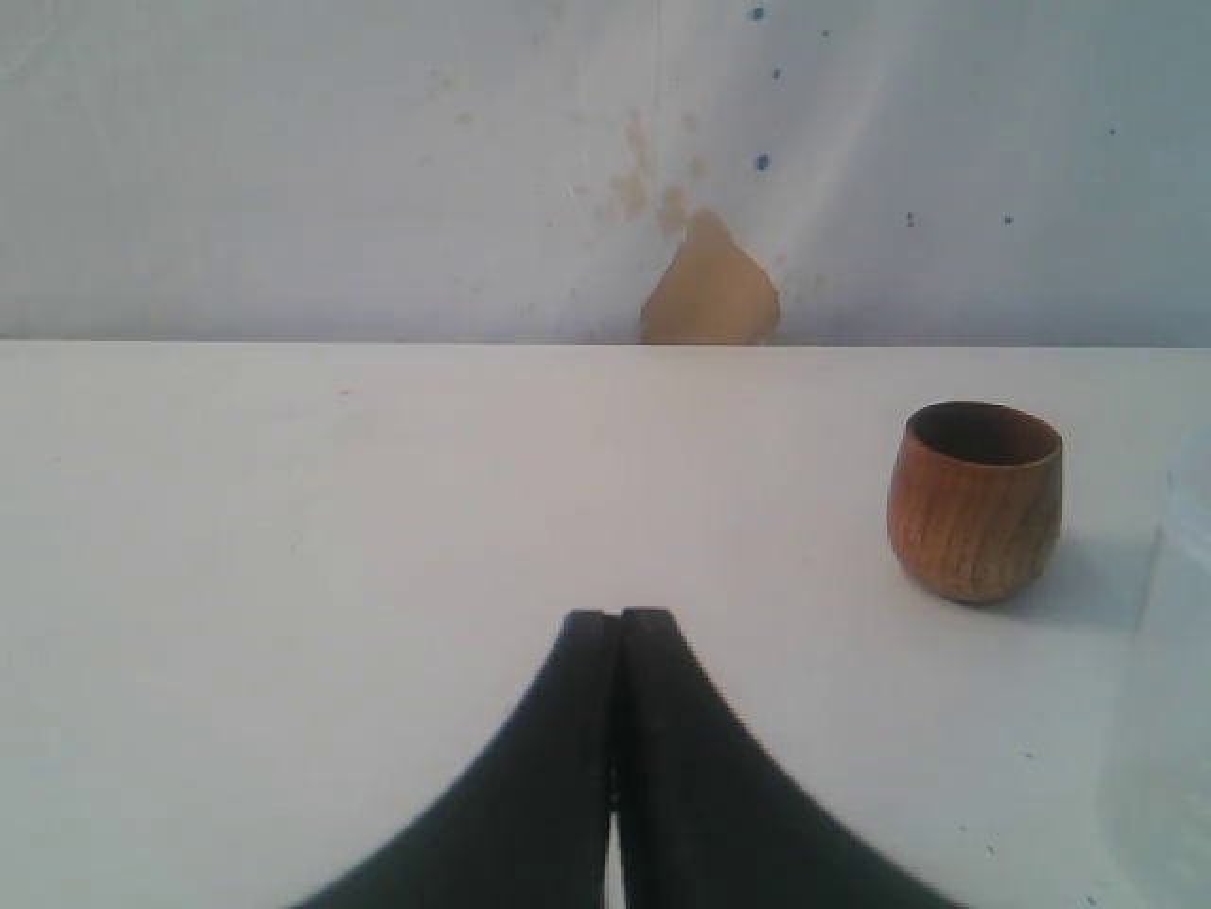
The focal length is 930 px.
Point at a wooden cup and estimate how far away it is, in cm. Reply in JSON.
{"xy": [975, 500], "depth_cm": 34.9}
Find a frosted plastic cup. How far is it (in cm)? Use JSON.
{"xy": [1164, 741], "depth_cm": 24.6}
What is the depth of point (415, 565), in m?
0.418
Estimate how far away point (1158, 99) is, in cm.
57.3
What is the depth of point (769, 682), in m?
0.343
